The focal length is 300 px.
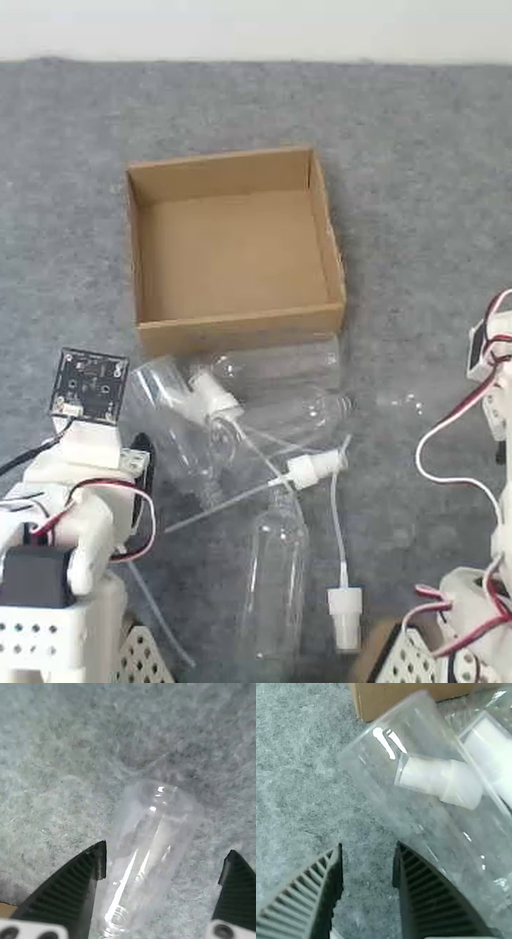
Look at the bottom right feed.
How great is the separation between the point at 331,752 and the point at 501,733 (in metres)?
0.09

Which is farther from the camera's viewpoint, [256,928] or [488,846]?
[488,846]

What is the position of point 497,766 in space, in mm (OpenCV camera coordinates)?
(49, -19, 133)

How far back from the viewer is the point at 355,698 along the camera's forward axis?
0.16m

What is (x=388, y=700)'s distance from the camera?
162mm

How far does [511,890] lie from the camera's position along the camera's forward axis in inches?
5.50

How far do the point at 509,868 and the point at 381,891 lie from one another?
0.196 feet

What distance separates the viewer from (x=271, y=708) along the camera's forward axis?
6.91 inches

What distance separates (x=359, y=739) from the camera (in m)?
0.16

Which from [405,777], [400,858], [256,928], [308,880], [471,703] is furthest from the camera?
[471,703]

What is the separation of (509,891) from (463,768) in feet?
0.20

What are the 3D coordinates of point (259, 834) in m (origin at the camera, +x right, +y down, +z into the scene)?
(-0.063, 0.012, 0.152)

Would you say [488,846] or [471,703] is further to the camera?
[471,703]

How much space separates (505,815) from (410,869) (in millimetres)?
60

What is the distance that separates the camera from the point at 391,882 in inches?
5.65

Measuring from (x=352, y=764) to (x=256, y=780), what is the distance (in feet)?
0.17

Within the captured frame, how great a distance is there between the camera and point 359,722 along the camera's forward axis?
0.17m

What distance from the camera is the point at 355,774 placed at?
16.0 cm

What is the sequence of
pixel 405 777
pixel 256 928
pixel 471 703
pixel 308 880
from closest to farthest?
pixel 256 928, pixel 308 880, pixel 405 777, pixel 471 703

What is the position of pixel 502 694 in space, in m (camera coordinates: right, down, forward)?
(0.064, -0.063, 0.169)

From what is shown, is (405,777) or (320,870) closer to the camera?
(320,870)

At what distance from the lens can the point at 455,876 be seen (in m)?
0.14
